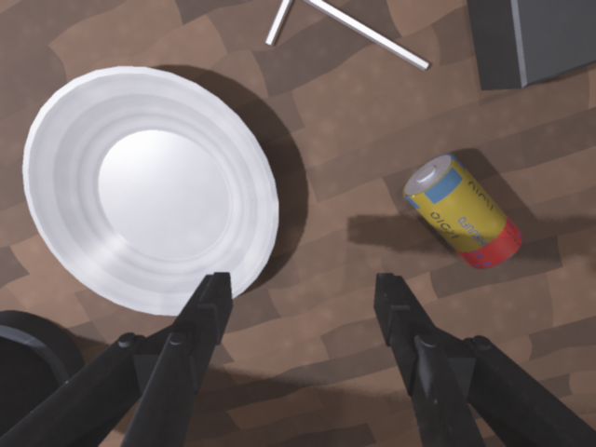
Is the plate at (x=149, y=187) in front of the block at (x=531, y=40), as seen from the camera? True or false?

False.

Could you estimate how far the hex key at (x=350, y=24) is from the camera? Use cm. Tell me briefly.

Around 17.0cm.

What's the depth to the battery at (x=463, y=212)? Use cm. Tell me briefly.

About 17.2cm.

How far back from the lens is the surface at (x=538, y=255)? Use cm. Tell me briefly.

Roughly 21.3cm from the viewpoint.

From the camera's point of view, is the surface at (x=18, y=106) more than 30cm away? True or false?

False.

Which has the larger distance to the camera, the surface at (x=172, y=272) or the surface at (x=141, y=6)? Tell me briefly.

The surface at (x=172, y=272) is farther.

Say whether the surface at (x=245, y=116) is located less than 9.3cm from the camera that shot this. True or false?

False.

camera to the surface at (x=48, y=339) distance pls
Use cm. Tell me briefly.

Maybe 24.4cm.

